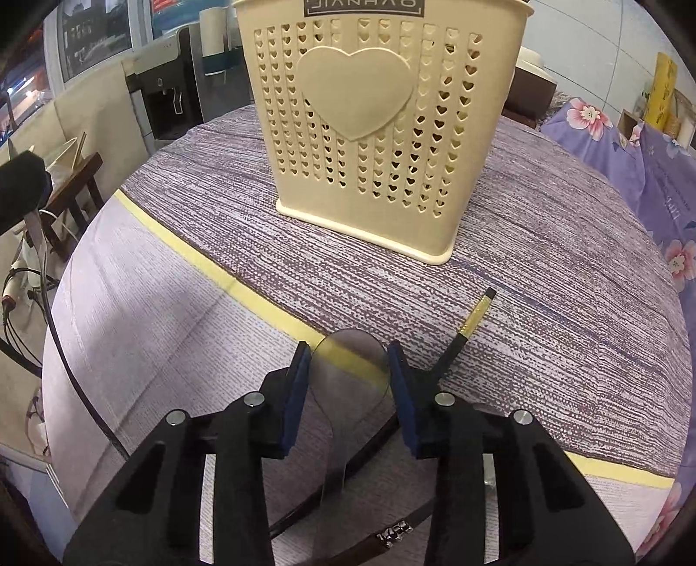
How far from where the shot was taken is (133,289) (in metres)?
0.147

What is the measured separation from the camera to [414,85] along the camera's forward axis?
8.5 cm

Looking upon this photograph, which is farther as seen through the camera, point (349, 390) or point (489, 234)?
point (489, 234)

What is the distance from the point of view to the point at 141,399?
104 mm

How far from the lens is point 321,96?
105mm

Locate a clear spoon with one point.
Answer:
(343, 375)

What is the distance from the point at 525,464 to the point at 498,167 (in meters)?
0.294

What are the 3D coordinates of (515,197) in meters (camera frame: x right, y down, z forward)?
(0.161, -0.081, 0.213)

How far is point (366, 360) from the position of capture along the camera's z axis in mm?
123

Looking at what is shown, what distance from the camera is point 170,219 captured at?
0.192m

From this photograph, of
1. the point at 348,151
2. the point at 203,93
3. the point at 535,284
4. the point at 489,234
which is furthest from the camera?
the point at 203,93

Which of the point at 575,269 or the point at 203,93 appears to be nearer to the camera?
the point at 575,269

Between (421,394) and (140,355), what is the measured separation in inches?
6.06

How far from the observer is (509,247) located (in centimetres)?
17.3

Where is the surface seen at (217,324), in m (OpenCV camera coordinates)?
(-0.073, 0.024, 0.135)

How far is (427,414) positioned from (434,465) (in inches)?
1.97

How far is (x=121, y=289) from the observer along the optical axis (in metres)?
0.147

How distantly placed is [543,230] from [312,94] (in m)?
0.208
